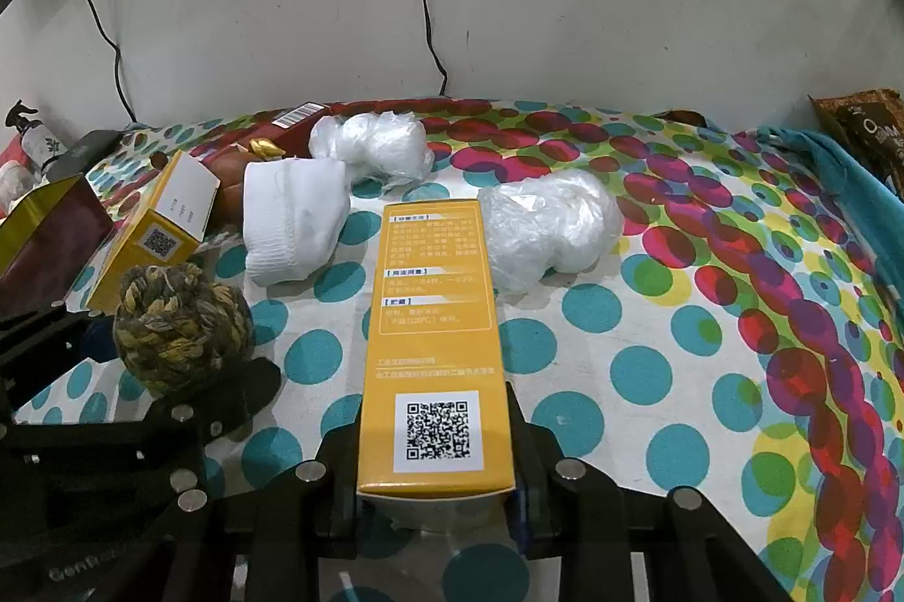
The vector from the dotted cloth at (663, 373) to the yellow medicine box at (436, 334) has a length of 3.7 inches.
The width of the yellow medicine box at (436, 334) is 1.2 inches.
